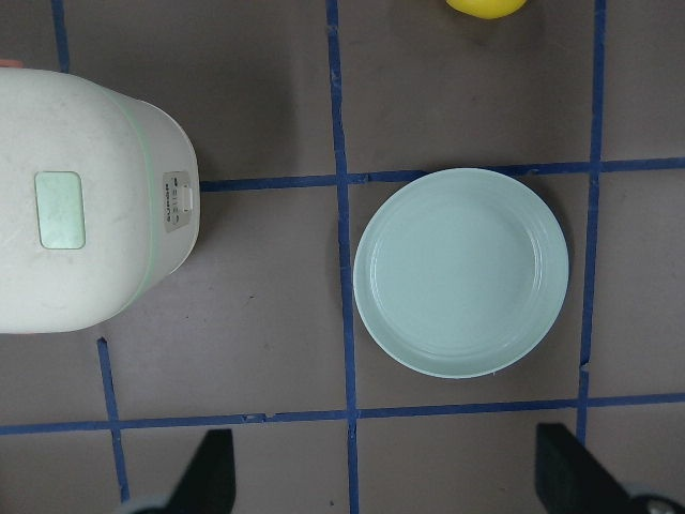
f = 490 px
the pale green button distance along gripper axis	135 mm.
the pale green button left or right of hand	Left.
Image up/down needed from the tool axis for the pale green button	Up.
